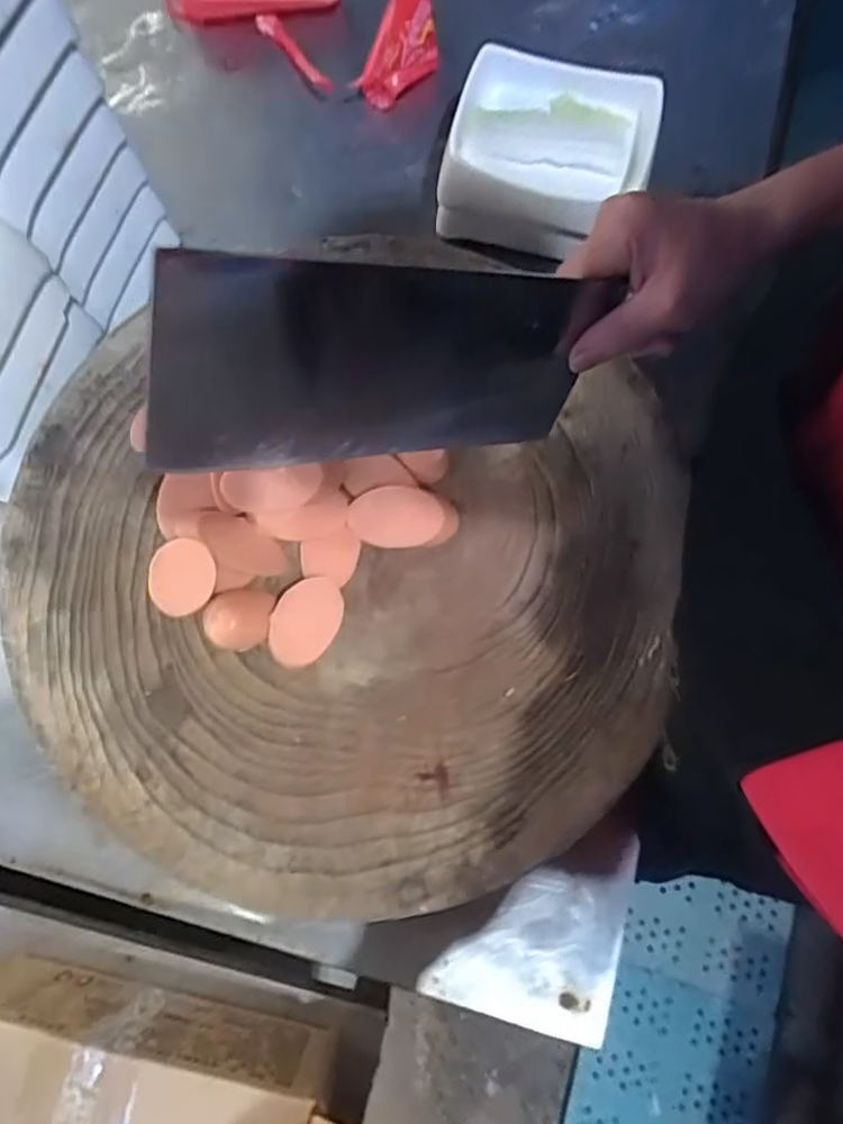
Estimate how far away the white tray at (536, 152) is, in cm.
53.5
